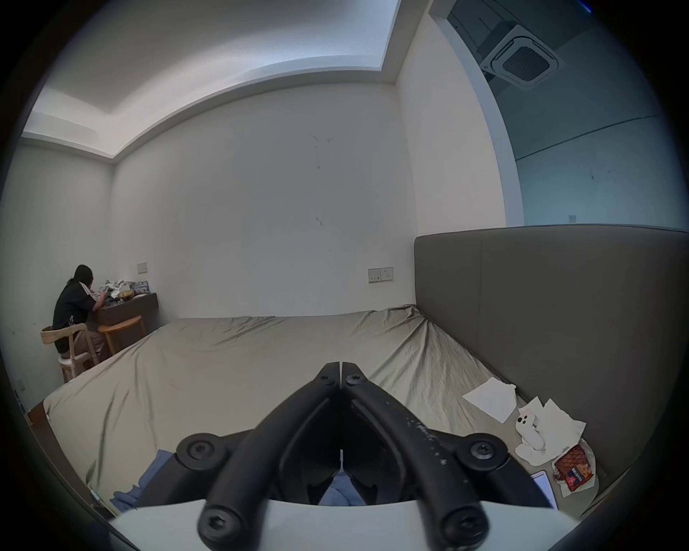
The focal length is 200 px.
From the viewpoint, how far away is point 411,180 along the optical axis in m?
1.30

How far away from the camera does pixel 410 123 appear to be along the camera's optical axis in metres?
1.13

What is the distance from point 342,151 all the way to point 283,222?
2.134ft

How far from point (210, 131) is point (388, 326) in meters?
2.04

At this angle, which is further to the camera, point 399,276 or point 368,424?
point 399,276

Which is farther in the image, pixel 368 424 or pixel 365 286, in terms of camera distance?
pixel 365 286

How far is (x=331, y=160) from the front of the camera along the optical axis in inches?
50.00

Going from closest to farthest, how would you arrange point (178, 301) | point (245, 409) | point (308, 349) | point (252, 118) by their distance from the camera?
point (245, 409) → point (308, 349) → point (252, 118) → point (178, 301)

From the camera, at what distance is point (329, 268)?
4.499 ft

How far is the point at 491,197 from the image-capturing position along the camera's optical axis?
58.2 cm

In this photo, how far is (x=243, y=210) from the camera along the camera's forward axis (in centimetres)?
129.3

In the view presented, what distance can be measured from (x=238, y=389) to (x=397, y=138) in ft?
5.77

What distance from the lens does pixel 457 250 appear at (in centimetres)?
77.0

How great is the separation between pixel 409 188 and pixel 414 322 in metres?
0.91

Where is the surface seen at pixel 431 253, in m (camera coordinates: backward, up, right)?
(-1.044, 0.122, 0.474)

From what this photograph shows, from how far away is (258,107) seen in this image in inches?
46.24

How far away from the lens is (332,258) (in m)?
1.36

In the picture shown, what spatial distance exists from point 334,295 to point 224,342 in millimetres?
776

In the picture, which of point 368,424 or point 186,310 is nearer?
point 368,424

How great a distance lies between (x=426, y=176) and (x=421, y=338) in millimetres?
936

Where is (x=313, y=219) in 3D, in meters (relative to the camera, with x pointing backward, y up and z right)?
(-1.323, 0.384, -0.210)

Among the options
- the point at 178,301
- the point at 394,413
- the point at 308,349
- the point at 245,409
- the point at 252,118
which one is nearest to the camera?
the point at 394,413

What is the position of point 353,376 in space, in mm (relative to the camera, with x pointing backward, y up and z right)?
(-88, -47, 4)
